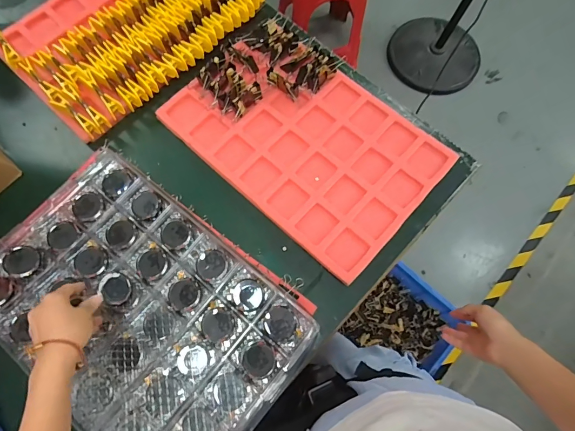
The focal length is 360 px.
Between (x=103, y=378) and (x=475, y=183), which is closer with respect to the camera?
(x=103, y=378)

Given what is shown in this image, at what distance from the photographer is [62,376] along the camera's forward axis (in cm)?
33.7

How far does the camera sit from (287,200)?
0.661m

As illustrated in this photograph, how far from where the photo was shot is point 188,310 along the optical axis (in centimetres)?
51.7

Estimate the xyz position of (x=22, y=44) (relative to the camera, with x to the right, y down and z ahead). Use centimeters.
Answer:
(-56.2, -36.3, 72.7)

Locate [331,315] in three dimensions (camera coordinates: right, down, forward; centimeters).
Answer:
(7.6, 17.5, 63.5)

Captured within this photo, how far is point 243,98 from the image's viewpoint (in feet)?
2.321

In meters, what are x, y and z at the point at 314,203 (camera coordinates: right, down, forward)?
(0.048, -0.022, 0.665)

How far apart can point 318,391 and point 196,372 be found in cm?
22.7

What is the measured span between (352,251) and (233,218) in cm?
22.6

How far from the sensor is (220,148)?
0.687 metres

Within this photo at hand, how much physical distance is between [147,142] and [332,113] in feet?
1.232

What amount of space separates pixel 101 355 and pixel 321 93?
23.74 inches

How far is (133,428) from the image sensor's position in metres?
0.461

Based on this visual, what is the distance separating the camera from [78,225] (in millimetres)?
539

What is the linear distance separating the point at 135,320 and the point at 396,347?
0.995 m

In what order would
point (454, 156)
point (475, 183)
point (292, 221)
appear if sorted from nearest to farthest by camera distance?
point (292, 221) → point (454, 156) → point (475, 183)

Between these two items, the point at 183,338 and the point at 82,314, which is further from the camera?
the point at 183,338

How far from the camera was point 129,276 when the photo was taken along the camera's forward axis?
0.528 meters

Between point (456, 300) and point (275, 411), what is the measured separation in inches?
45.24

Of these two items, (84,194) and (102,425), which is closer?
(102,425)

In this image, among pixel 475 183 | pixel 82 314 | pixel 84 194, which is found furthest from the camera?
pixel 475 183

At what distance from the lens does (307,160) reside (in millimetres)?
688
